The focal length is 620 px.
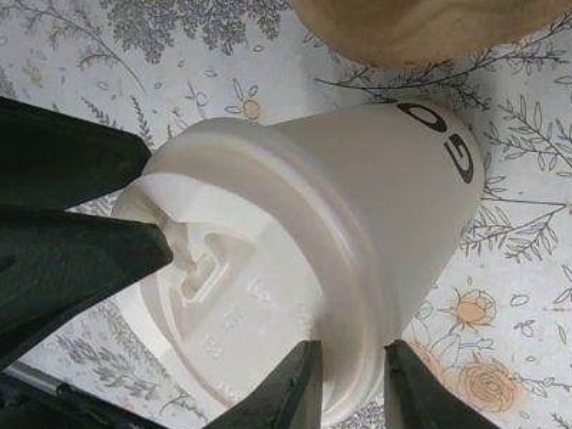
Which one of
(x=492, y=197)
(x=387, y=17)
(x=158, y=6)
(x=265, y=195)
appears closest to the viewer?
(x=265, y=195)

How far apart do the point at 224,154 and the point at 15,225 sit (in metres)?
0.048

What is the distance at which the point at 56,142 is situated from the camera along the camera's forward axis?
0.173 meters

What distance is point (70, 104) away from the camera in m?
0.383

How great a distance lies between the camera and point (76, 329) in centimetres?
47.0

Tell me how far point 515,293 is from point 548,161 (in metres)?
0.057

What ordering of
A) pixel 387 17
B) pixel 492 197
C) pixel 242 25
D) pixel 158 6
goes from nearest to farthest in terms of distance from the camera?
pixel 387 17, pixel 492 197, pixel 242 25, pixel 158 6

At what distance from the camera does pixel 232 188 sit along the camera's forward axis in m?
0.145

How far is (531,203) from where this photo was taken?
23.0 cm

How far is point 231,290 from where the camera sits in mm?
162

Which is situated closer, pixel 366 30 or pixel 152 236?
pixel 152 236

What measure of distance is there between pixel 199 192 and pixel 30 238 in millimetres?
38

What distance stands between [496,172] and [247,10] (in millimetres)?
131

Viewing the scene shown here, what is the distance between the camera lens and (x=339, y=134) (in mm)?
177

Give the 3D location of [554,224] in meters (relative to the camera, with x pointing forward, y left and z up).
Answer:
(0.227, -0.102, -0.003)

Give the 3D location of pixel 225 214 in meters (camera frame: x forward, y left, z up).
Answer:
(0.149, 0.014, 0.000)

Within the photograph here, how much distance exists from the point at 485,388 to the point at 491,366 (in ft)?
0.041

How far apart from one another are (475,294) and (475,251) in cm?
2.0

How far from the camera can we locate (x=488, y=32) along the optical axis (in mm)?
172

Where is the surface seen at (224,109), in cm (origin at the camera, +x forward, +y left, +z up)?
(31.1, 2.9, 5.0)

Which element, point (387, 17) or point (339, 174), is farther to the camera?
point (387, 17)

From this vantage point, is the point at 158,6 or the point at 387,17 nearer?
the point at 387,17

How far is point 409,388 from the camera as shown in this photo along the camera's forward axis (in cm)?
10.4
